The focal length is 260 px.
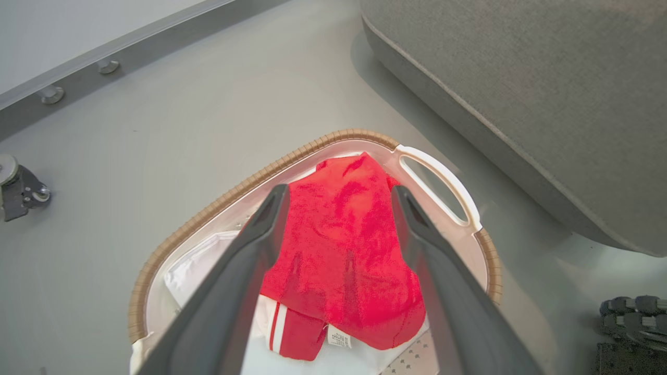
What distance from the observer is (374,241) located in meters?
0.24

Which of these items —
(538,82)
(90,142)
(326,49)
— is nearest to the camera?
(538,82)

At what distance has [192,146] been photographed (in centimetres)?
41.1

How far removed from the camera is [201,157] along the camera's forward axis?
0.41 metres

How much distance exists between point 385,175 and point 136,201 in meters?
0.37

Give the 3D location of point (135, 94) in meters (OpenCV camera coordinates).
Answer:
(-0.359, -0.152, 0.442)

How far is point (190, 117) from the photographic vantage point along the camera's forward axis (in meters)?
0.43

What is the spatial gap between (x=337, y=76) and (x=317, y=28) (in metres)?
0.14

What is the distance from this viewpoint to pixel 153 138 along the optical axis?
1.347 ft

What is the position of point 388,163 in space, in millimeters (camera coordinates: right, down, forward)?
(61, -17, 286)

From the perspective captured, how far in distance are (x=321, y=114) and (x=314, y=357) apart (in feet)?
1.19

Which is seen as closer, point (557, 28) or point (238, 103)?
point (557, 28)

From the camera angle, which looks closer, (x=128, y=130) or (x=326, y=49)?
(x=128, y=130)

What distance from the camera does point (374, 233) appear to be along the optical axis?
240 millimetres

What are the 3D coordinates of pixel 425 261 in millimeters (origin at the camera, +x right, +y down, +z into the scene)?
(27, 25, 75)

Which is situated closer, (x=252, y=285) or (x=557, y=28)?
(x=252, y=285)

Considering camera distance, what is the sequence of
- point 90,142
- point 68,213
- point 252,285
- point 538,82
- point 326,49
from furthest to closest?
point 326,49
point 90,142
point 68,213
point 538,82
point 252,285

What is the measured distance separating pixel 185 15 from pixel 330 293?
519mm

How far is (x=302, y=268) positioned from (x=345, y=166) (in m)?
0.11

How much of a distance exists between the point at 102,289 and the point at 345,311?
1.092 feet

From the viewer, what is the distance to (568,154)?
27.9 cm

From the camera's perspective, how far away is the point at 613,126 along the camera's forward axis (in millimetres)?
232

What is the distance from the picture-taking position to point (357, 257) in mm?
238
